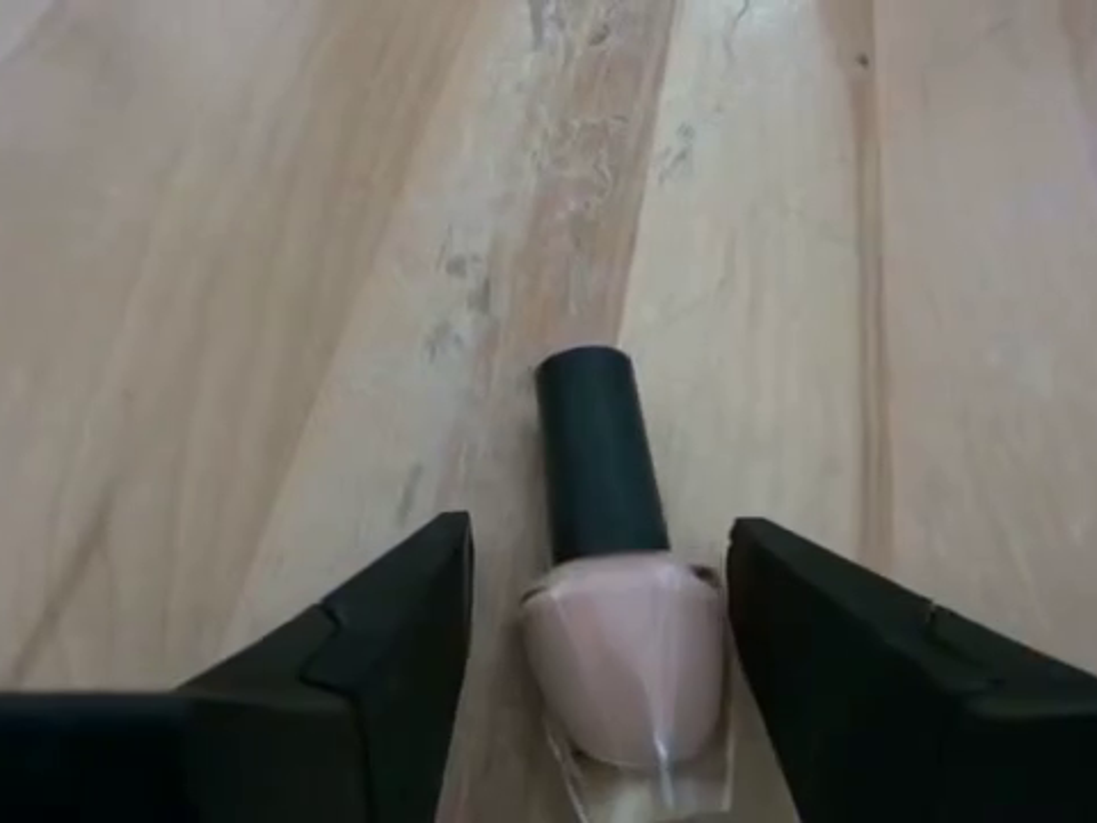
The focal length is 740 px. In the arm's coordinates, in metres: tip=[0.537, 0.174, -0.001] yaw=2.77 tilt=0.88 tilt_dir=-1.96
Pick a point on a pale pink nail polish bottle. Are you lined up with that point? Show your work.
Pale pink nail polish bottle: at (622, 652)
Going straight down, the gripper lands at: (594, 540)
Offset right in the picture ≈ 0.000 m
Offset up in the picture ≈ -0.020 m
Picture right, in the arm's axes = (cos(yaw), sin(yaw)) = (cos(2.77), sin(2.77)) = (-0.932, 0.363)
Picture up, in the arm's axes = (-sin(yaw), cos(yaw)) = (-0.363, -0.932)
Move = offset right × picture right + offset up × picture up = 0.000 × (-0.932, 0.363) + (-0.020) × (-0.363, -0.932) = (0.007, 0.019) m
Goal = tip + move = (0.537, 0.174) + (0.007, 0.019) = (0.544, 0.193) m
Length of the move = √(0.007² + 0.019²) = 0.02025 m
Lined up (within 0.02 m)? 0.02025 ≥ 0.02, so no
